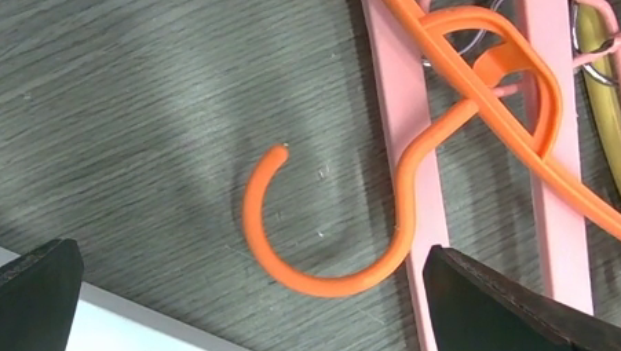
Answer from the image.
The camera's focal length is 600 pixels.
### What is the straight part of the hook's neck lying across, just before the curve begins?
a pink bar

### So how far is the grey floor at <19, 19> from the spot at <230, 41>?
6.8 centimeters

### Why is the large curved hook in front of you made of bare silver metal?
The large curved hook isn't bare silver metal; it's orange.

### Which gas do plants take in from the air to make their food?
carbon dioxide

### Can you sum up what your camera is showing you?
I see an orange plastic hanger with a curved hook lying across pink pieces on a grey wood-grain surface. Part of something yellow shows at the right edge, and a white object sits in the lower left corner. The dark tips of my gripper reach in from both sides.

